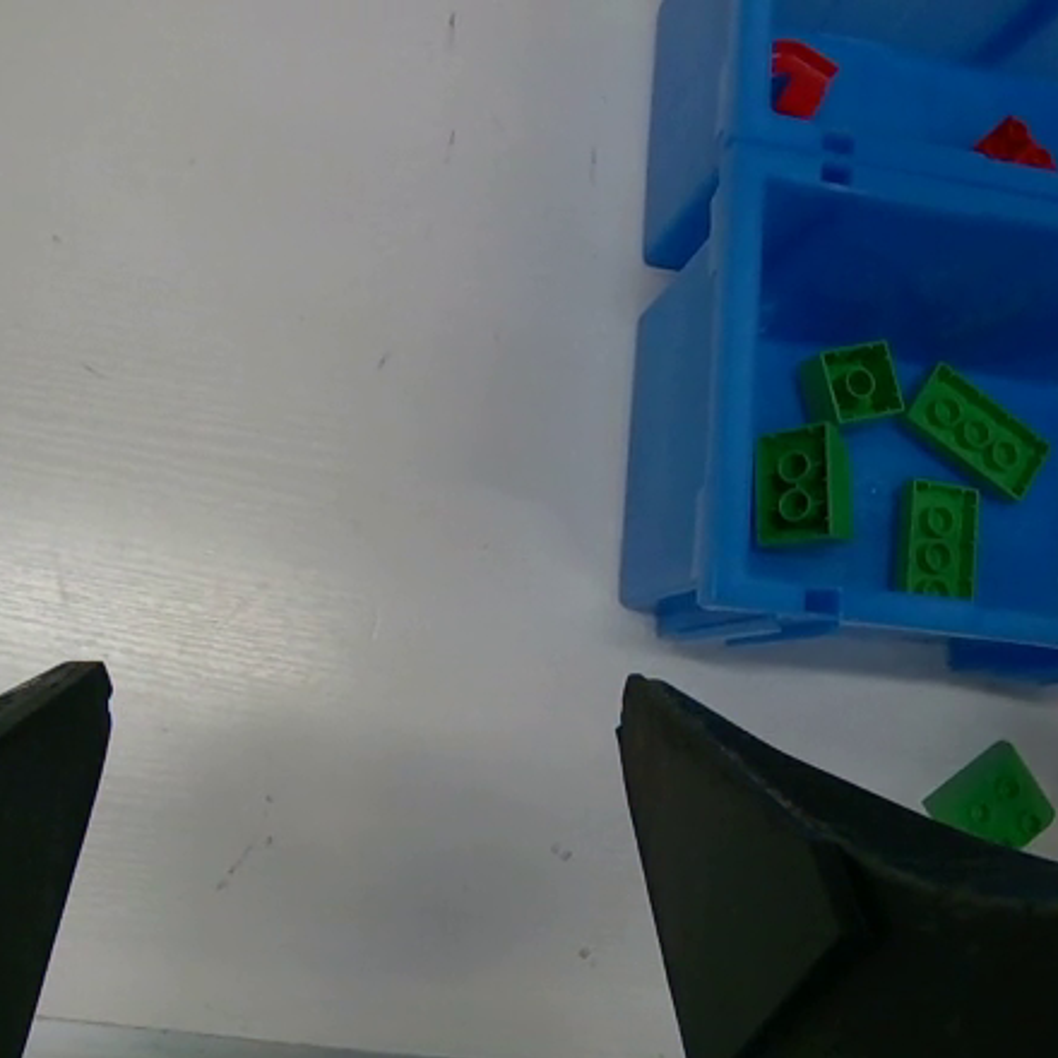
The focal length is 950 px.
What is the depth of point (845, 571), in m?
0.404
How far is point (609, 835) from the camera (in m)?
0.379
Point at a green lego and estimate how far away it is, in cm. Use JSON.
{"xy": [938, 515], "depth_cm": 40.5}
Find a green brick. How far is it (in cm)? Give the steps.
Position in the image: (965, 426)
Endpoints: (921, 391), (1033, 477)
Size in the image = √((1033 - 921)² + (477 - 391)²) = 141 px
True size ≈ 6.4 cm
Distance from the camera = focal length · true size / size in the image = 950 · 6.4 / 141 = 43.1 cm
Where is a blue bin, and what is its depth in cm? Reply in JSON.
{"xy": [1035, 294], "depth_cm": 35.4}
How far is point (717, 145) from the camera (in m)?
0.311
